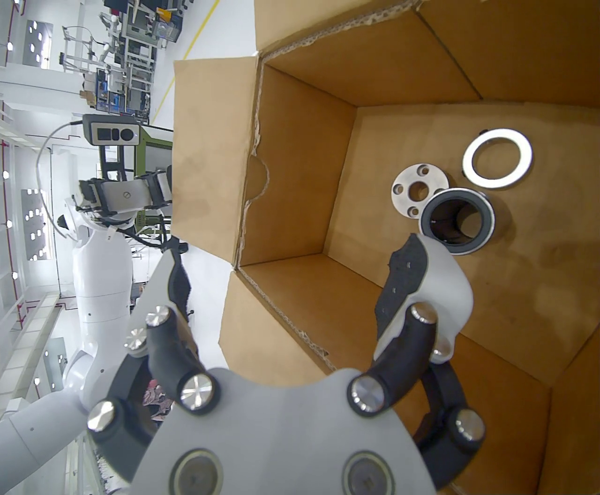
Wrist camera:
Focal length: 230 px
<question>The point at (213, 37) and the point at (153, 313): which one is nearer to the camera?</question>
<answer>The point at (153, 313).</answer>
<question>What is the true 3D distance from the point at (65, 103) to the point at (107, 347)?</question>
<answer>619.9 centimetres.</answer>
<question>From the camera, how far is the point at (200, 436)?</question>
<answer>4.8 centimetres.</answer>
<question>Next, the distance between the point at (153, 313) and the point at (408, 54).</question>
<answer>19.8 centimetres.</answer>
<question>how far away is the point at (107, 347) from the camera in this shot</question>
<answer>38.0 centimetres.</answer>
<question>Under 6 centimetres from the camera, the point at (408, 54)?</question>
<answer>Nope.</answer>
